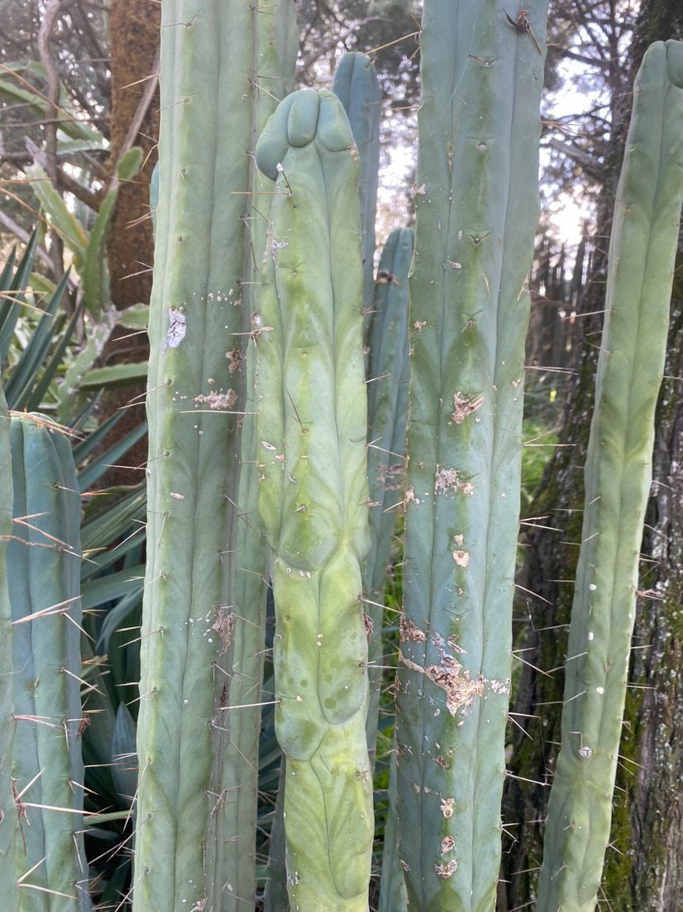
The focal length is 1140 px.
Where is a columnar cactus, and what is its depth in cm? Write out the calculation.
Position in the image: (245, 536)
Edge pixels: (233, 906), (271, 7)
Size in the image = √((271 − 233)² + (906 − 7)²) = 900 px
Real size ≈ 75.0 cm
Distance from the camera = focal length × real size / size in the image = 1140 × 75.0 / 900 = 95.0 cm
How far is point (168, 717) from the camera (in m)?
0.87
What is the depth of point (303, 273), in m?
0.79
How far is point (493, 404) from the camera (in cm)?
86.8
